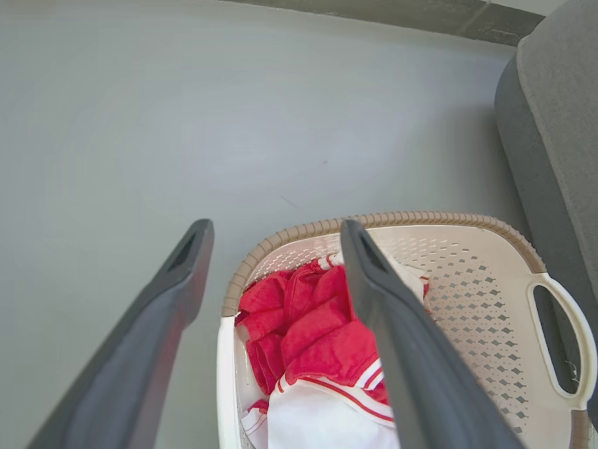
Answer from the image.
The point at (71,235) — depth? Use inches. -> It's about 10.3 inches away.
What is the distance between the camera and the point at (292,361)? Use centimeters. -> Close to 25.0 centimeters.
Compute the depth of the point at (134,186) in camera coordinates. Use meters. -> I'd estimate 0.287 meters.
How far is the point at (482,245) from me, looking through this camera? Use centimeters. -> It's roughly 29.0 centimeters from the lens.
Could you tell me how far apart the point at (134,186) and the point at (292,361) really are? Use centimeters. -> About 20.9 centimeters.
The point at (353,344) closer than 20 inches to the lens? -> yes
